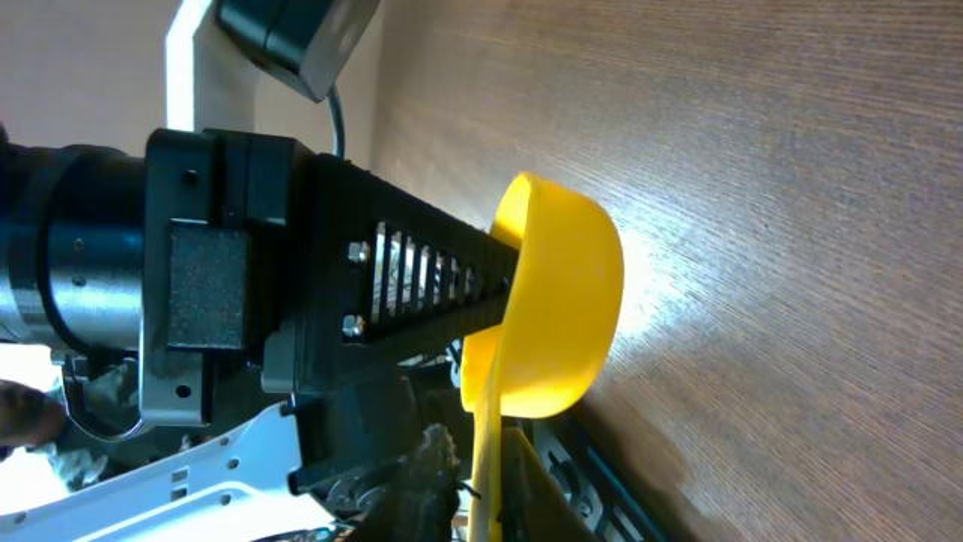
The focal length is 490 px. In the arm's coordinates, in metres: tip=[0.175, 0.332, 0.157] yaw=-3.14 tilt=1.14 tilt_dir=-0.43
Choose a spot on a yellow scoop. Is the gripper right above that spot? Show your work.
Yellow scoop: at (533, 362)
Spot straight below the gripper: (902, 364)
Offset right in the image ≈ -0.016 m
Offset up in the image ≈ 0.011 m
Image right, in the arm's axes = (cos(yaw), sin(yaw)) = (cos(-3.14), sin(-3.14)) = (-1.000, -0.002)
Image up, in the arm's axes = (-sin(yaw), cos(yaw)) = (0.002, -1.000)
Move = offset right · image right + offset up · image up = -0.016 · (-1.000, -0.002) + 0.011 · (0.002, -1.000) = (0.016, -0.011) m
New position = tip + move = (0.175, 0.332) + (0.016, -0.011) = (0.191, 0.321) m
Distance to move = √(0.016² + (-0.011)²) = 0.019 m
Lined up (within 0.02 m)? 0.019 < 0.02, so yes
